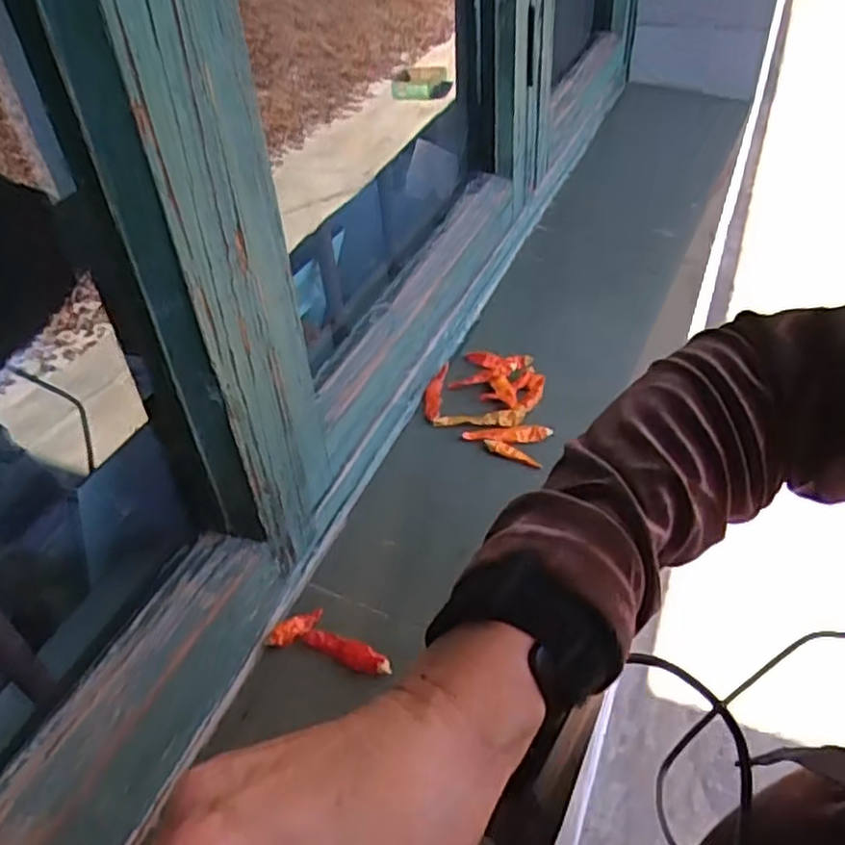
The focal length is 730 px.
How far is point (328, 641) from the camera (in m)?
0.42
